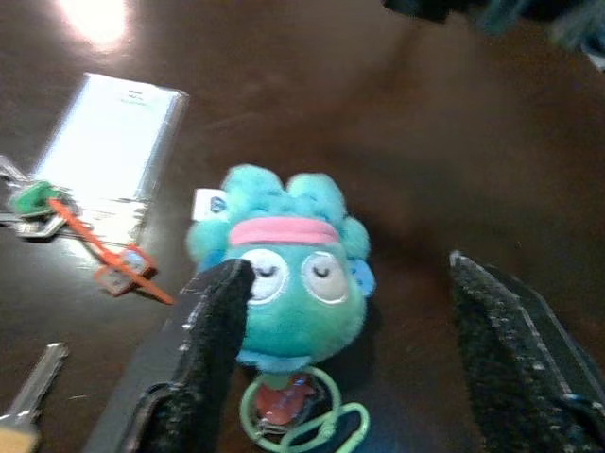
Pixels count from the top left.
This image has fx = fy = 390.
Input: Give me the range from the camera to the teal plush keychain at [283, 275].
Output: ~5.9 inches
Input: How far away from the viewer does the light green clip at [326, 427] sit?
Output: ~6.4 inches
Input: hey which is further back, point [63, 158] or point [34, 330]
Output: point [63, 158]
